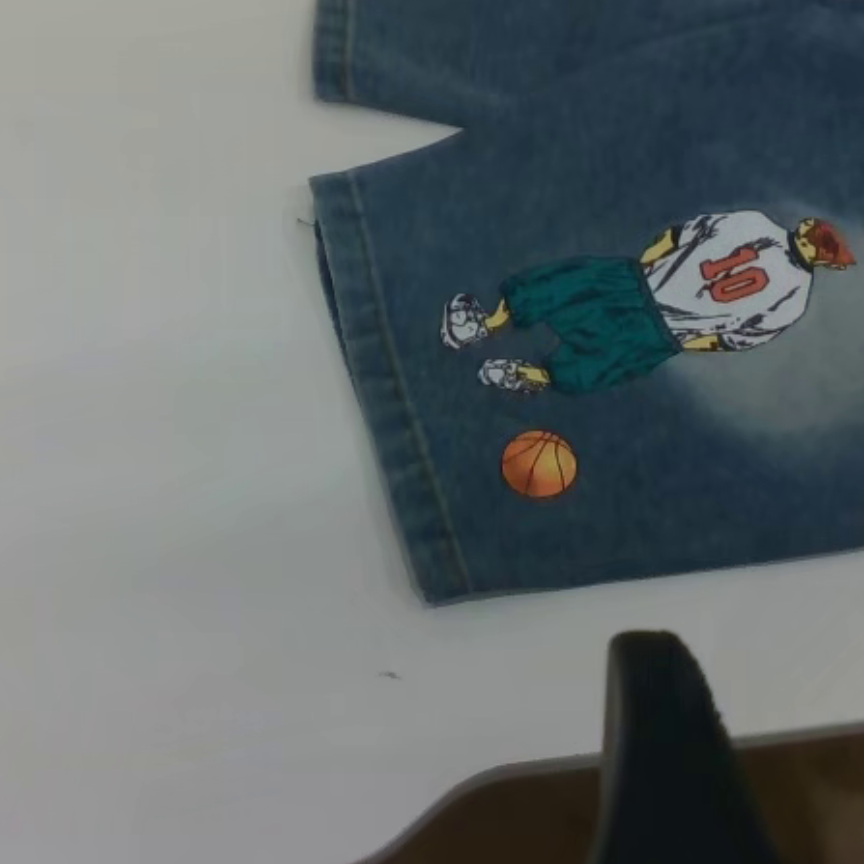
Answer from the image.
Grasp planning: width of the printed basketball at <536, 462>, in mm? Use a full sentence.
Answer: The breadth of the printed basketball at <536, 462> is about 26 millimeters.
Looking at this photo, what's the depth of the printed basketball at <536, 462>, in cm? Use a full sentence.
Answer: Seen from the camera, the printed basketball at <536, 462> lies at a depth of 42.7 centimeters.
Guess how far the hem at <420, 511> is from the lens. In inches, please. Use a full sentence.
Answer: The hem at <420, 511> sits 16.7 inches from the camera.
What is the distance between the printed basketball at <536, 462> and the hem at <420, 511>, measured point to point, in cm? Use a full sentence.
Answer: The printed basketball at <536, 462> and the hem at <420, 511> sit about 4.5 centimeters from each other.
